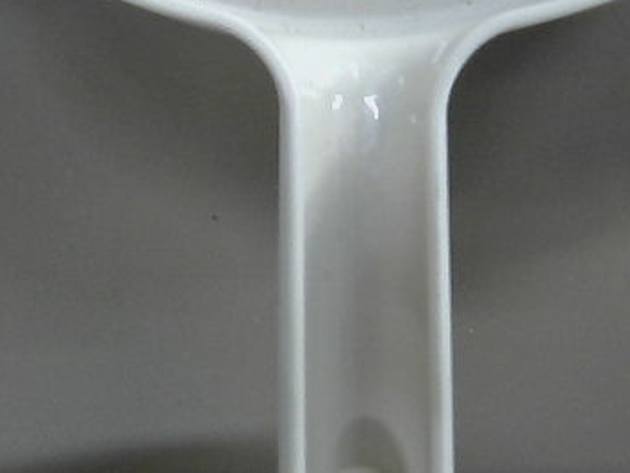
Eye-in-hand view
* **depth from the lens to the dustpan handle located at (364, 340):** 15.2 cm
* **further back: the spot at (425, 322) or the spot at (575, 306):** the spot at (575, 306)
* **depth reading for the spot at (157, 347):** 21.7 cm
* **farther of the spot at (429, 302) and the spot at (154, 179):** the spot at (154, 179)
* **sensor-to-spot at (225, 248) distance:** 21.6 cm
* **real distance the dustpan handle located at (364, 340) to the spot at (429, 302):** 1.4 cm
